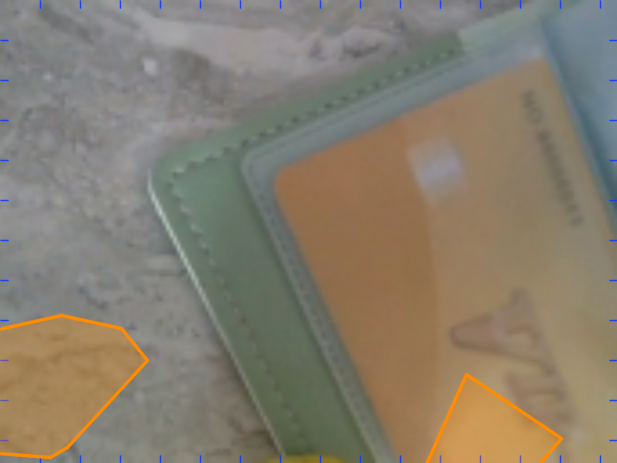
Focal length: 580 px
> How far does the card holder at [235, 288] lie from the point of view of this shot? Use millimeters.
90
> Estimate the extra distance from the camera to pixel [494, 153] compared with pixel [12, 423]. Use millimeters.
22
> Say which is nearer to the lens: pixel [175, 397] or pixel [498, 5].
pixel [175, 397]
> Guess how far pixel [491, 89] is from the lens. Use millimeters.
104
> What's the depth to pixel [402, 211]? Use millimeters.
95
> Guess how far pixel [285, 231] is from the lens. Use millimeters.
91
